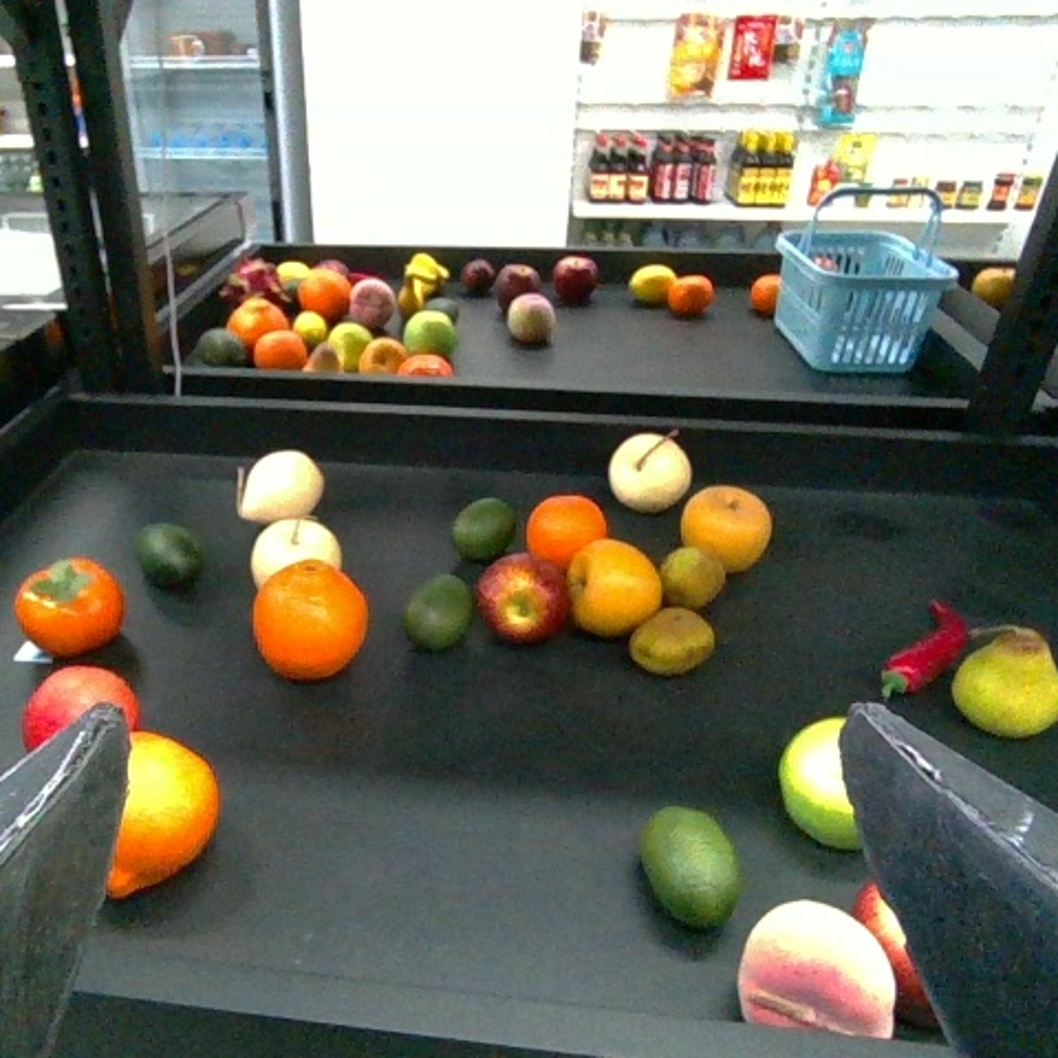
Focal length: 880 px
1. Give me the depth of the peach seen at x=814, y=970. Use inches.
Around 17.2 in
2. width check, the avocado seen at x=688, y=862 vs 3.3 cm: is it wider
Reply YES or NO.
YES
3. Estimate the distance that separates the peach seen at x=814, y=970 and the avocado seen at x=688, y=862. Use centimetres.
Around 9.4 cm
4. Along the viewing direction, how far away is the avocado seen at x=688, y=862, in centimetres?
Around 52.0 cm
